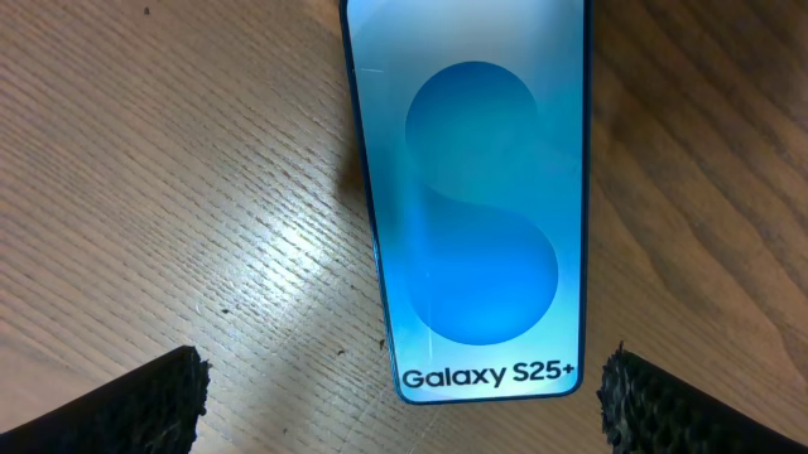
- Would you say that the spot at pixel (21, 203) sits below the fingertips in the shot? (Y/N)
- N.
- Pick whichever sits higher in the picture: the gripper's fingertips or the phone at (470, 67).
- In the picture, the phone at (470, 67) appears higher than the gripper's fingertips.
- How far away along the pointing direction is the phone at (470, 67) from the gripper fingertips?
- 67 mm or so.
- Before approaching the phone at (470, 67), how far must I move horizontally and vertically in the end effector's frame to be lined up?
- Go 21 mm right and 61 mm up.
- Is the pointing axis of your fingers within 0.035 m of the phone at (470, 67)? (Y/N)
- N.
